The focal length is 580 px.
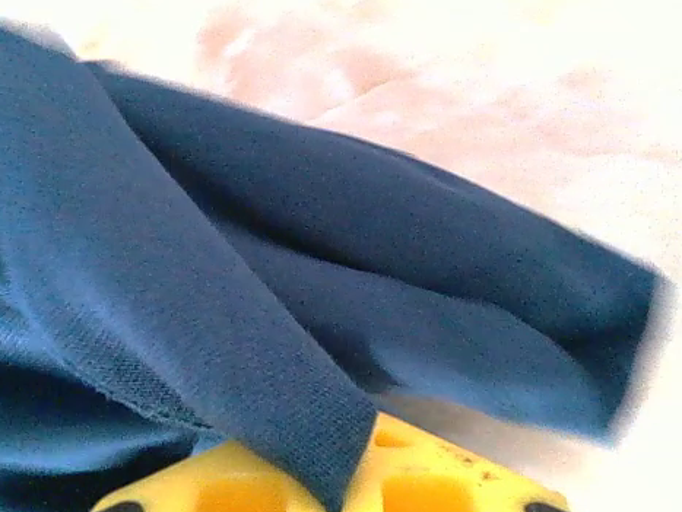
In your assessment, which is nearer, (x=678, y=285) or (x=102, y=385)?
(x=102, y=385)

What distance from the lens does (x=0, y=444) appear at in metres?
0.103

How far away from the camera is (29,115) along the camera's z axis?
83 mm

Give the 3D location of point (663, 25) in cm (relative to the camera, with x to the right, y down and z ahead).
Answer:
(14.2, -10.2, 24.7)

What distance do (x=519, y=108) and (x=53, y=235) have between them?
0.772 feet

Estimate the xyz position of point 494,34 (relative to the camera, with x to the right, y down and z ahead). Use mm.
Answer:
(77, -112, 283)

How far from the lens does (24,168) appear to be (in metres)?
0.079

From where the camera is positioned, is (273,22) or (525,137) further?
(273,22)

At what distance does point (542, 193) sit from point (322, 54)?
155mm

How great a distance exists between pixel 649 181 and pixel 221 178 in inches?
7.45

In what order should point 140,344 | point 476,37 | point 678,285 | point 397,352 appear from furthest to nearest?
point 476,37, point 678,285, point 397,352, point 140,344

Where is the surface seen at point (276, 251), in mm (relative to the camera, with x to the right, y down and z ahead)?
(-14, -1, 124)

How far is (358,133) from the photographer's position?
302 mm

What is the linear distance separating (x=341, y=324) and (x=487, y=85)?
0.195 m

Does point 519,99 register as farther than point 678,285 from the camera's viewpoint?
Yes

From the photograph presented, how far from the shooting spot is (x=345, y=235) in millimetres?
130

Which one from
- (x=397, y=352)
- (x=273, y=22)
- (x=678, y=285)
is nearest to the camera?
(x=397, y=352)

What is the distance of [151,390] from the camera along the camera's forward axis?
77mm

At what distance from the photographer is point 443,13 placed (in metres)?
0.300

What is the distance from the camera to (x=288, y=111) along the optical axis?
0.328 meters

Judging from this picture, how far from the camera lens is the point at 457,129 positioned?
0.910ft

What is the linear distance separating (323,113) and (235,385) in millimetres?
262

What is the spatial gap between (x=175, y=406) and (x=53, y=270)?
24 millimetres
